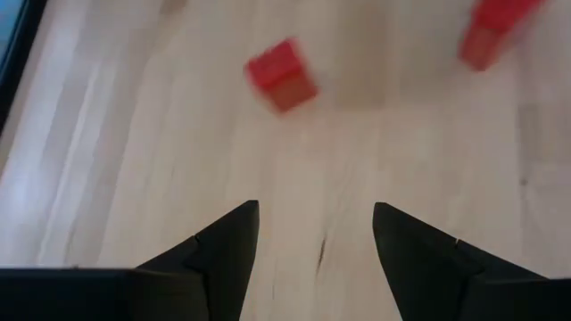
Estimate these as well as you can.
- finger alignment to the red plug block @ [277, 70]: left: 0.8 inches and up: 1.8 inches
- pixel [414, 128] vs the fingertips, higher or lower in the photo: higher
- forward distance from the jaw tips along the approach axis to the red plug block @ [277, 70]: 5.5 inches
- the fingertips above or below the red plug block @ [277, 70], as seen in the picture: below
